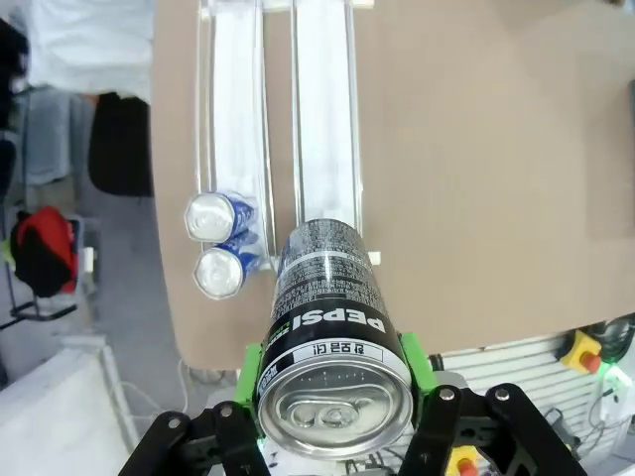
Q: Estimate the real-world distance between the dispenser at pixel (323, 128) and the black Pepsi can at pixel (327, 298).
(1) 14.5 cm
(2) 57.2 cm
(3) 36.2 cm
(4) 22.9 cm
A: (3) 36.2 cm
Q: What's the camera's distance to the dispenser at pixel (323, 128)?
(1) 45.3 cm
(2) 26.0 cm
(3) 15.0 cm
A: (1) 45.3 cm
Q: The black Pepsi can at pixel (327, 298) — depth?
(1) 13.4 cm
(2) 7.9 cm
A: (1) 13.4 cm
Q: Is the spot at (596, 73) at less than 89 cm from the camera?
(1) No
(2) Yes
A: (2) Yes
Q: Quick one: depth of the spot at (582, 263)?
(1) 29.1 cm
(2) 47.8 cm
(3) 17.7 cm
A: (2) 47.8 cm
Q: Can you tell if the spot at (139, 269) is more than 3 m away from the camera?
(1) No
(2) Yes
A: (1) No
